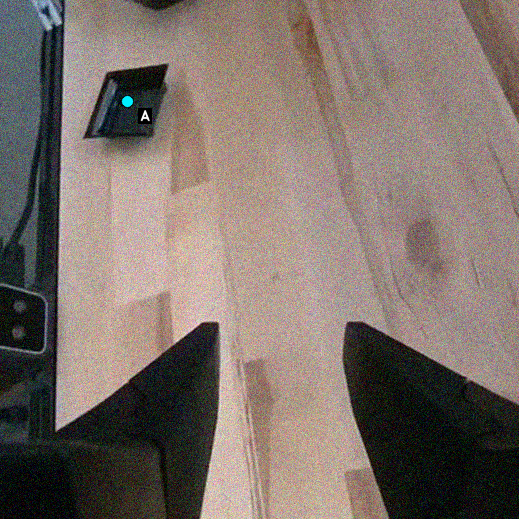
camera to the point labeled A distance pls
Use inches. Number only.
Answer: 14.5
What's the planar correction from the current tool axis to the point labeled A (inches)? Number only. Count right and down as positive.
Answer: -4.1, -1.7
